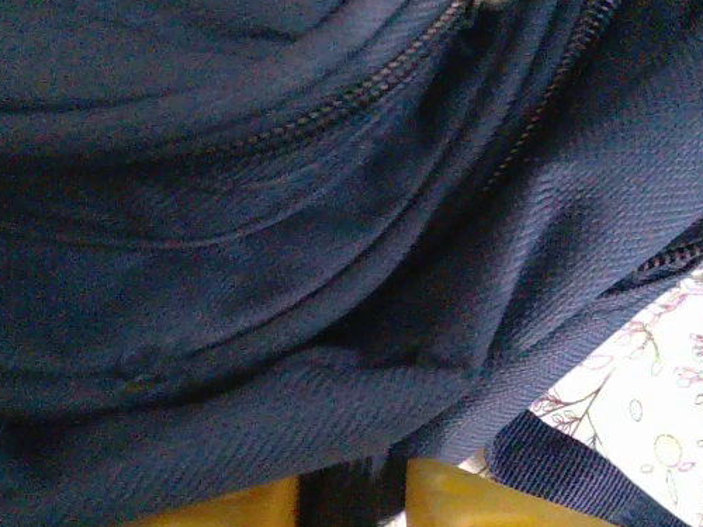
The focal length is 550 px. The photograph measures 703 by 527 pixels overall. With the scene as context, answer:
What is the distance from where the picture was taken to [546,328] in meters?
0.076

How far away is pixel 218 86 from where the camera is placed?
6.2 cm

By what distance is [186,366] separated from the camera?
6.8 cm

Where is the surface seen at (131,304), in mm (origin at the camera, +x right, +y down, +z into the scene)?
(-28, 5, 68)

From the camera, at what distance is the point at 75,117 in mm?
61

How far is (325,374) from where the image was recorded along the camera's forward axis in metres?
0.069

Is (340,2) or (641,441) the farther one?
(641,441)

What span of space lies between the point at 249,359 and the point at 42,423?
27 millimetres

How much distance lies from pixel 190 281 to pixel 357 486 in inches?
1.55

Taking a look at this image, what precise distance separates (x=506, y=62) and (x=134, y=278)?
0.057 meters

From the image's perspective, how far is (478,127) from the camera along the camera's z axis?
0.254ft

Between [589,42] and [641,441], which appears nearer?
[589,42]

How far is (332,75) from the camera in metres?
0.066

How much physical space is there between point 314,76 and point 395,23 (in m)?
0.013

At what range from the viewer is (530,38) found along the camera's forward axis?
7.6cm

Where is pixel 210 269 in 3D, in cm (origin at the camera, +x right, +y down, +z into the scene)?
(-1.8, 0.1, 7.1)

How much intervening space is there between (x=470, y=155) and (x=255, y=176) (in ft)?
0.100

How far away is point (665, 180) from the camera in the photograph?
70 millimetres

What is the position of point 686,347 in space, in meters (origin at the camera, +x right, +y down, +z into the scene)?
(0.104, 0.026, 0.169)

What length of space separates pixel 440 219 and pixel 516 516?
0.138 feet

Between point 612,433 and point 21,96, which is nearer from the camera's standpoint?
point 21,96
